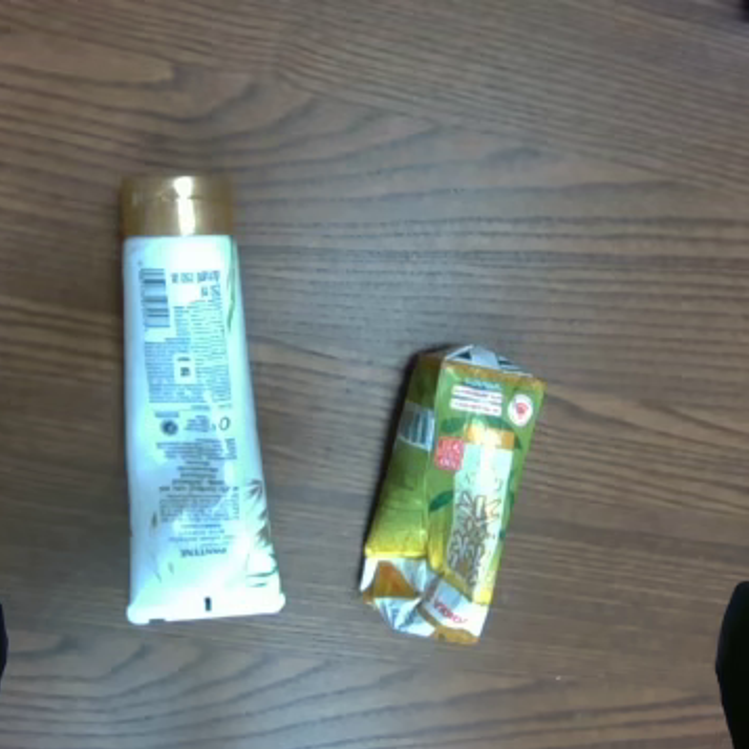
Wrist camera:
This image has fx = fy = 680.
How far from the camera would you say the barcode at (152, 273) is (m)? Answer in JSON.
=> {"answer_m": 0.290}
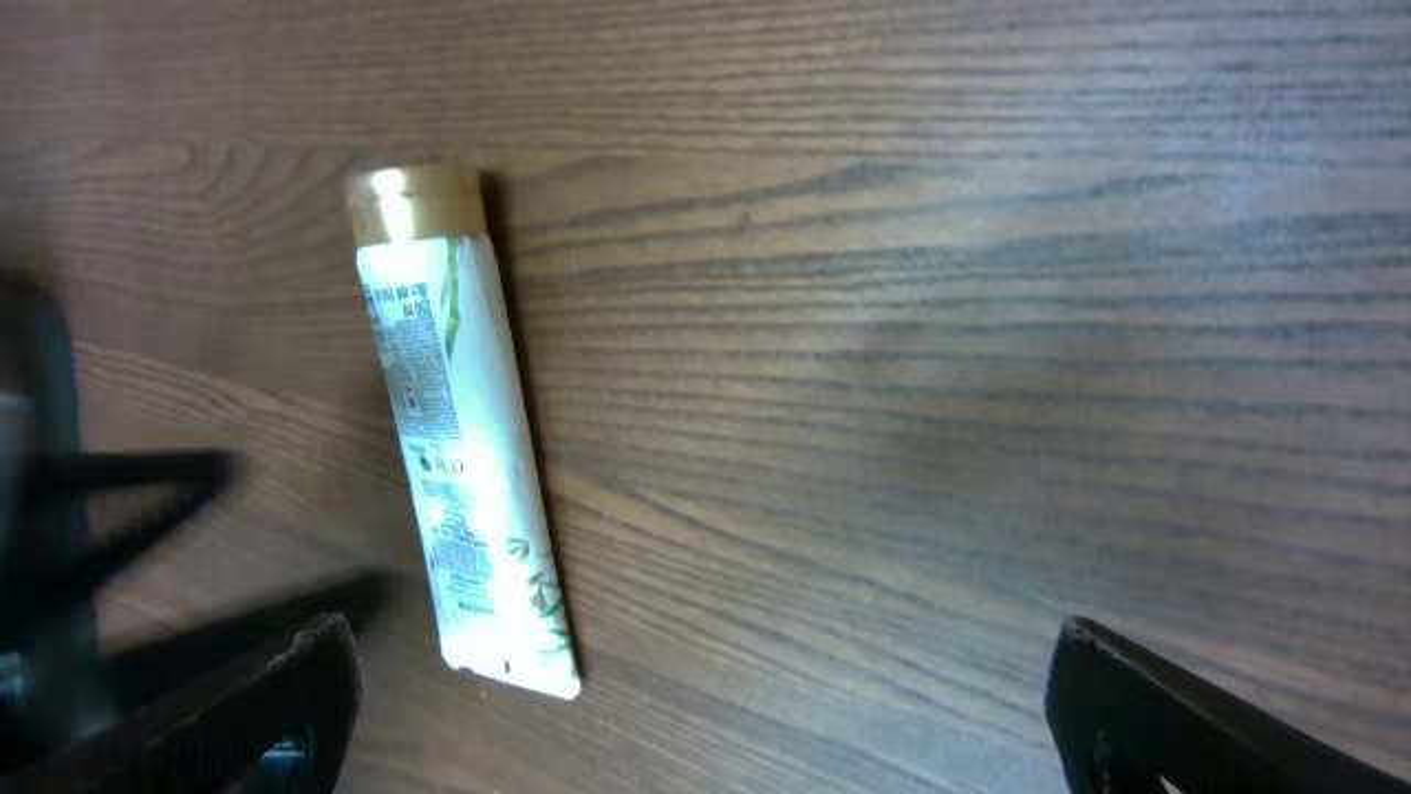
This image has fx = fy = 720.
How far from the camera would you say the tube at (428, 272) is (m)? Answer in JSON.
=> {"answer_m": 0.254}
